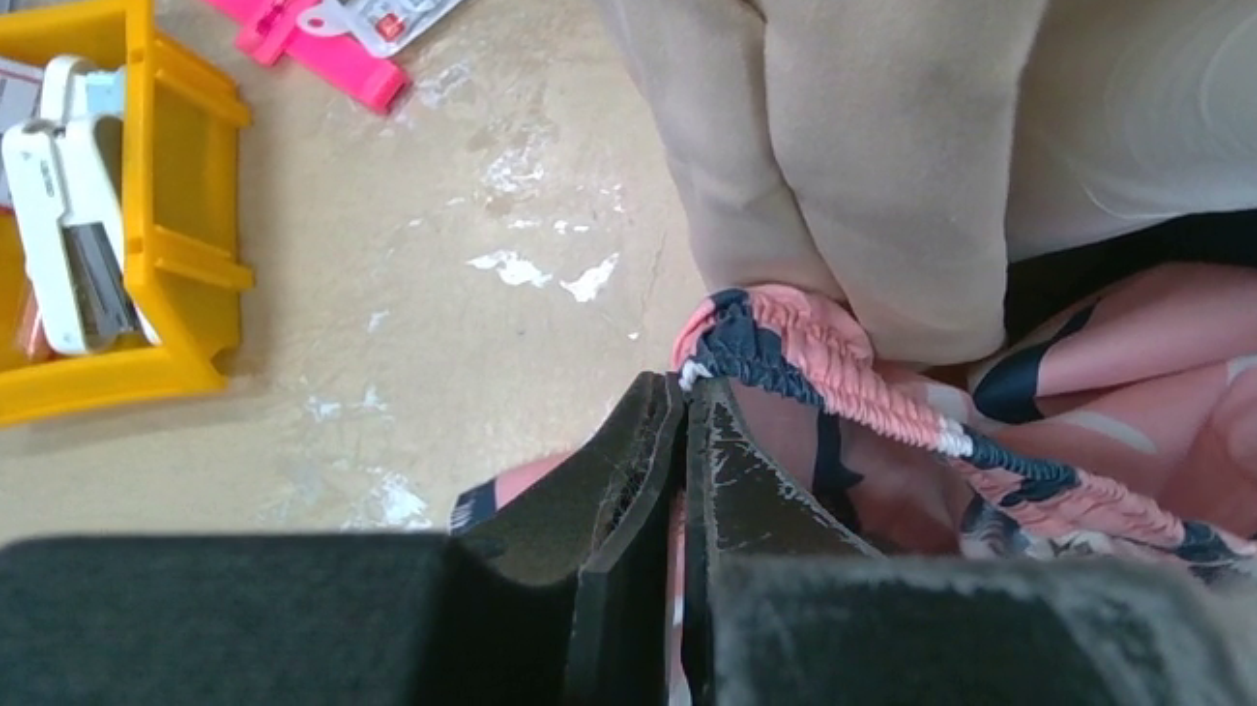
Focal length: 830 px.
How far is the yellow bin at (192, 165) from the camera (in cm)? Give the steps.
True size ≈ 18.6 cm
Opposite edges: (72, 3), (77, 411)
Size in the image = √((77 - 72)² + (411 - 3)²) = 408 px
Depth = focal length × true size / size in the image = 830 × 18.6 / 408 = 37.8 cm
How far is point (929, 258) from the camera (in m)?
0.145
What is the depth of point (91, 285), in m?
0.358
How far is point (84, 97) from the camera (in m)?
0.363
